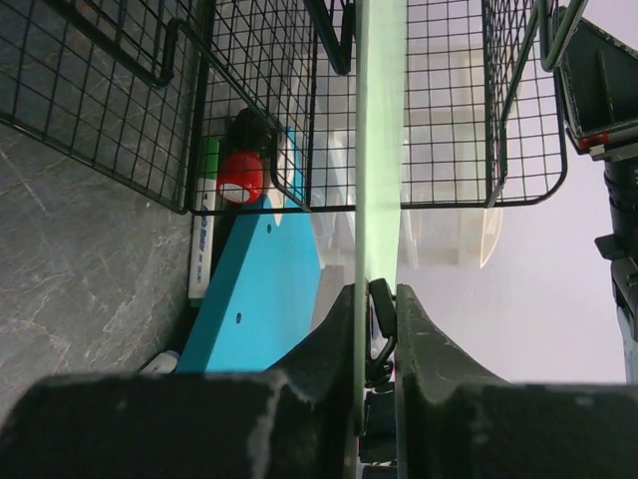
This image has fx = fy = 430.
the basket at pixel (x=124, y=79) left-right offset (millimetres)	left: 144
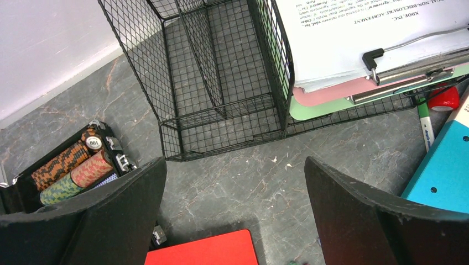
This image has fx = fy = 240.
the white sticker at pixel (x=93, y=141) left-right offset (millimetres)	left: 264
